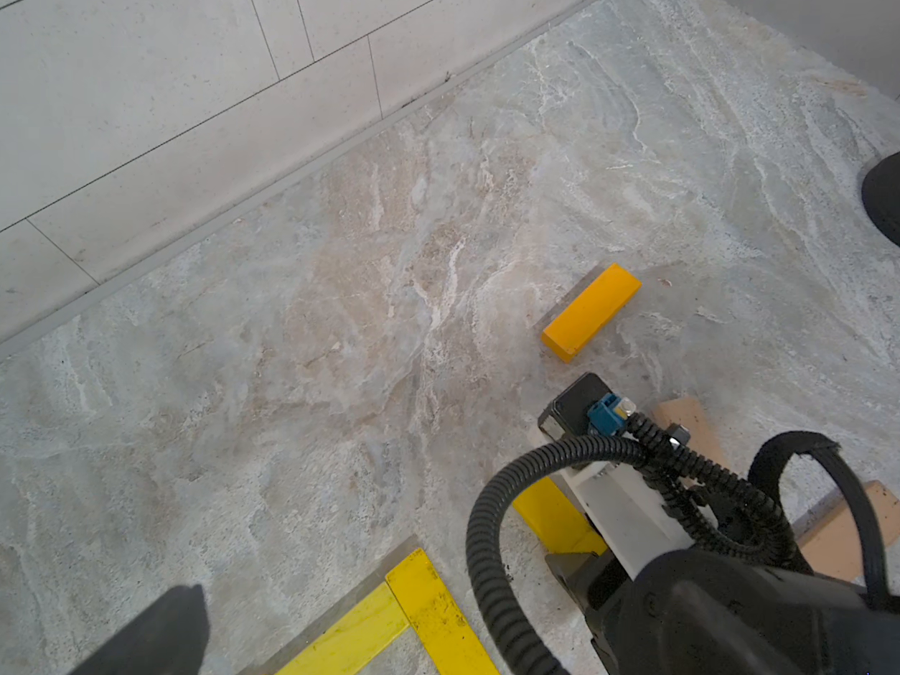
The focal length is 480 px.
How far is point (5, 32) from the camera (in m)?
0.301
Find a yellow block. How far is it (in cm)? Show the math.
Pixel: (614, 285)
Endpoints: (552, 350), (627, 272)
Span in the image = √((627 − 552)² + (350 − 272)²) = 108 px
Physical span ≈ 9.2 cm
Distance from the camera = focal length × physical span ÷ span in the image = 480 × 9.2 ÷ 108 = 40.9 cm
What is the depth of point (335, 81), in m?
0.469
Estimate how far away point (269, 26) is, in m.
0.396
